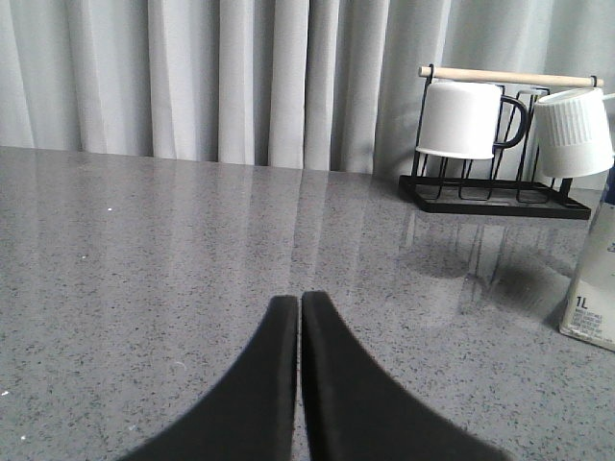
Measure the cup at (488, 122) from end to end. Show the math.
Real size ≈ 13.1 cm
Opposite edges: (423, 114), (526, 127)
Size in pixels = √((526 − 423)² + (127 − 114)²) = 104 px
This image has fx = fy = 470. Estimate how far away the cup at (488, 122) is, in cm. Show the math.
Depth = focal length × real size / size in pixels = 470 × 13.1 / 104 = 59.2 cm
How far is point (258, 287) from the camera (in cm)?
39.2
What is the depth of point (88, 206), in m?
0.542
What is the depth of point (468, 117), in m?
0.566
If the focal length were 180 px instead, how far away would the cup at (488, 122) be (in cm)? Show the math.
Depth = focal length × real size / size in pixels = 180 × 13.1 / 104 = 22.7 cm
